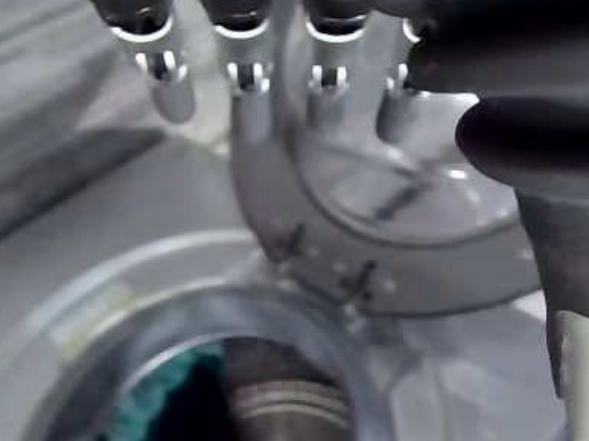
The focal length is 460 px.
The camera sees pixel [285, 285] at a depth of 0.459 metres.
In this image, the depth of pixel [5, 15] is roughly 0.559 metres.
Relative to the camera, pixel [565, 385] sits at a depth of 0.090 metres.
Pixel [426, 332] and pixel [442, 70] differ in depth, and the closer of them is pixel [442, 70].
Taking depth into account, pixel [285, 285] and pixel [54, 417] are 0.247 metres apart.
